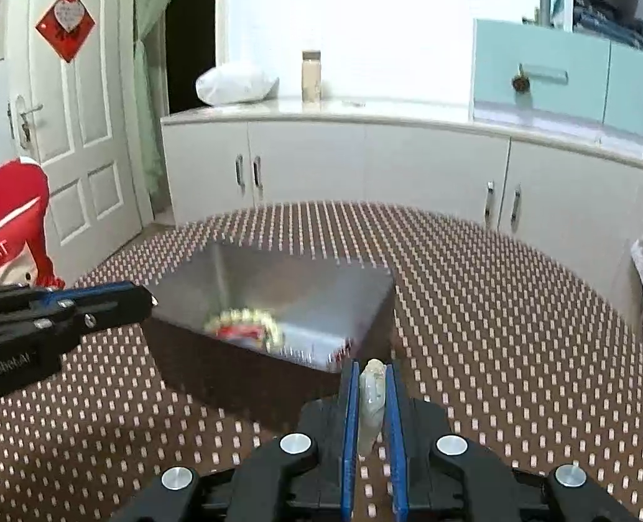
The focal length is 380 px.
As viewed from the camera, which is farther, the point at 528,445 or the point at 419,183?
the point at 419,183

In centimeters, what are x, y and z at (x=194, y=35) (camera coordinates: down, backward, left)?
(-134.9, -194.0, 79.8)

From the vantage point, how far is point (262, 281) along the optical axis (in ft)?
0.92

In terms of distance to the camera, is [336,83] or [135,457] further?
[336,83]

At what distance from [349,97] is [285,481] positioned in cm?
150.9

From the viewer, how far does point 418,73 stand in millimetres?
1252

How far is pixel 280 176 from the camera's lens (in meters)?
1.15

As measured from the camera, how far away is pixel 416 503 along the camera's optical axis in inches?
2.26

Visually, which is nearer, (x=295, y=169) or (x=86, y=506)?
(x=86, y=506)

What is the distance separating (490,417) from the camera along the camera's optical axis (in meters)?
0.21

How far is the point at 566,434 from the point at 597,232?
33.90 inches

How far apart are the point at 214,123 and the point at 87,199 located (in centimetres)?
115.2

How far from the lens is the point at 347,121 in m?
0.99

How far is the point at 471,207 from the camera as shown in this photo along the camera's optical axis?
3.089ft

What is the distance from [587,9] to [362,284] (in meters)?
1.02

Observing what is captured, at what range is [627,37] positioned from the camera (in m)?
0.63

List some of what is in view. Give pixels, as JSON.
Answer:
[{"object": "pale jade-like pendant", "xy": [372, 399]}]

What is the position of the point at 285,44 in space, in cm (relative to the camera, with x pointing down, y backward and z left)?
(-89.5, -141.4, 17.1)
